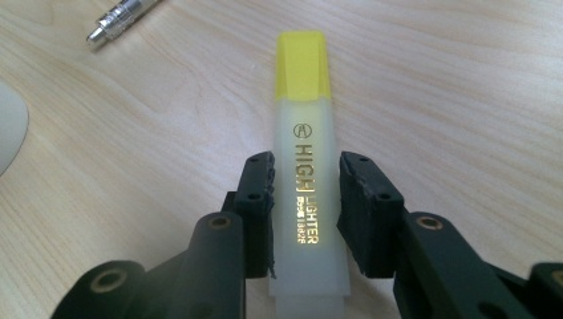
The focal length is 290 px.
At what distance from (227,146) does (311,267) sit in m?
0.068

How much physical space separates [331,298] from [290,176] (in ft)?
0.123

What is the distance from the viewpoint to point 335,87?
0.138 meters

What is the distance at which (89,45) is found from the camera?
0.556 ft

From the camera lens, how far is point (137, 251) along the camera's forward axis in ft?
0.368

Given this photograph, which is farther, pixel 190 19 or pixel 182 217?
pixel 190 19

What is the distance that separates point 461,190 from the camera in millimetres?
110

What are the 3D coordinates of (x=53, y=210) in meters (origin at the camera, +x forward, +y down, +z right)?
(0.124, 0.022, -0.098)

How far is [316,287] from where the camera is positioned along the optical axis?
0.261 ft

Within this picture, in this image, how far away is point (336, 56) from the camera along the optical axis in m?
0.146

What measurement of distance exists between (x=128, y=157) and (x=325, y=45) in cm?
11.2

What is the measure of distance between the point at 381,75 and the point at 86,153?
145 millimetres

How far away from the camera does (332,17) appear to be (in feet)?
0.523

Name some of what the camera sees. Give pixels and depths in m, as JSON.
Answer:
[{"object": "silver pen", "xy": [122, 20], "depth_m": 0.167}, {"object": "yellow-capped highlighter", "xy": [306, 133], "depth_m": 0.099}]

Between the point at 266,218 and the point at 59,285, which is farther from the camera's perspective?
the point at 59,285

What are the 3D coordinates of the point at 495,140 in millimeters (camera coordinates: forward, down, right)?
(118, -8, 88)

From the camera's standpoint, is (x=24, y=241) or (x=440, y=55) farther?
(x=440, y=55)

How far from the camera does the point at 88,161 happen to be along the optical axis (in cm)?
13.3
